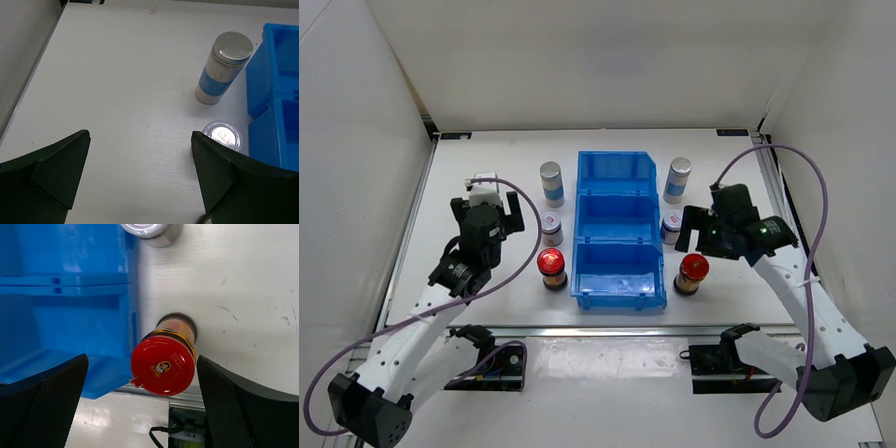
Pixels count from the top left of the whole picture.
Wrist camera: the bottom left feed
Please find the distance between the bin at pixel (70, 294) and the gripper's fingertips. 0.122 m
